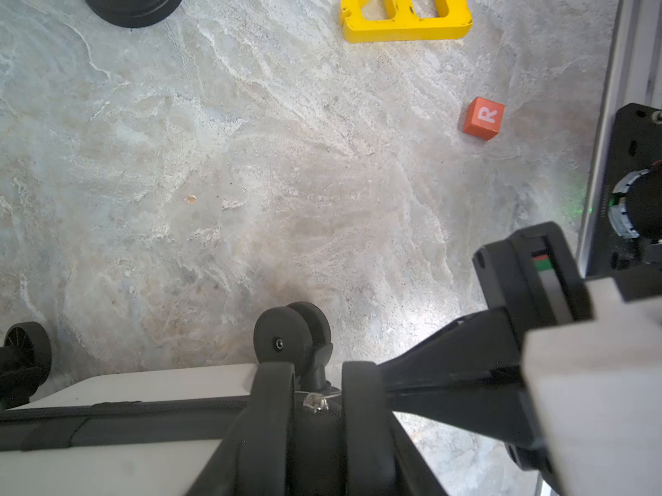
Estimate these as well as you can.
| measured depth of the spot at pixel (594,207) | 0.303 m |
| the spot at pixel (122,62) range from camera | 0.276 m |
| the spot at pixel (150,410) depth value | 0.139 m |
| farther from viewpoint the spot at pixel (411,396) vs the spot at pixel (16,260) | the spot at pixel (16,260) |
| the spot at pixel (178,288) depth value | 0.263 m |
